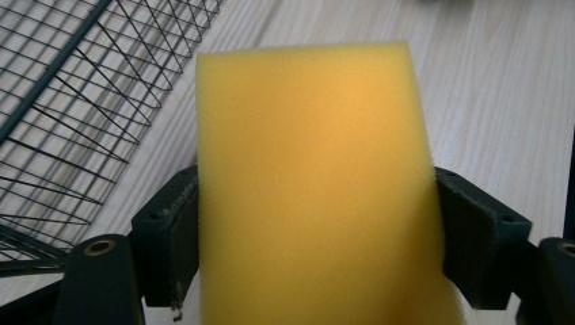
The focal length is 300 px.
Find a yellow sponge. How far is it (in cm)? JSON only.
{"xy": [322, 240], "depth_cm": 7.8}
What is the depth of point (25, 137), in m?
0.175
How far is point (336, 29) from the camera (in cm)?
20.8
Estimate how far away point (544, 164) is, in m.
0.186
